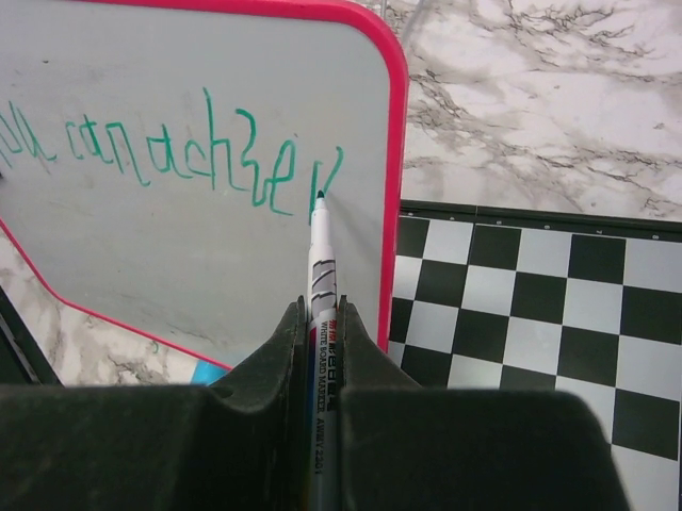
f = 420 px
The 3D distance between point column 333, row 268 and point column 113, row 84 comes to 14.9 cm.
The vector from point column 654, row 172 to point column 91, row 341 has a length of 57.2 cm.
As the crow flies, point column 395, row 167 to point column 197, row 98 is 9.4 cm.
